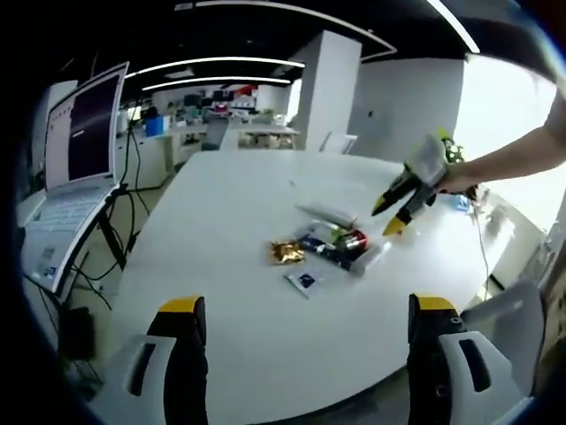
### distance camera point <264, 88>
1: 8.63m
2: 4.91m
2

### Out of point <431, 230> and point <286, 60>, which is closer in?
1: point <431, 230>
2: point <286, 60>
1

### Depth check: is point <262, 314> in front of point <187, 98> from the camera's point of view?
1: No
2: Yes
2

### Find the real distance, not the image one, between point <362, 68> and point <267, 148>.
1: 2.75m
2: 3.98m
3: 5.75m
1

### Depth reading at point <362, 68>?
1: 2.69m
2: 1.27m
1

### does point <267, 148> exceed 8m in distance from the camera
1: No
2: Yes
1

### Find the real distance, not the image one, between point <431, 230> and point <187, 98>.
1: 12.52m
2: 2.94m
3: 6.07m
3

